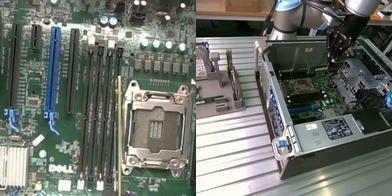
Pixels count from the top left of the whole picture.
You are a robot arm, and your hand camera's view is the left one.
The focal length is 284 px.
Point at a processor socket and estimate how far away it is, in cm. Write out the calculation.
Position in the image: (154, 128)
Endpoints: (154, 168), (158, 91)
Apparent size = √((158 - 154)² + (168 - 91)²) = 77 px
True size ≈ 8.5 cm
Distance from the camera = focal length × true size / apparent size = 284 × 8.5 / 77 = 31.4 cm
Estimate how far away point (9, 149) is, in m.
0.30
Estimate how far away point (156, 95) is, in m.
0.31
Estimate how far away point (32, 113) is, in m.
0.30
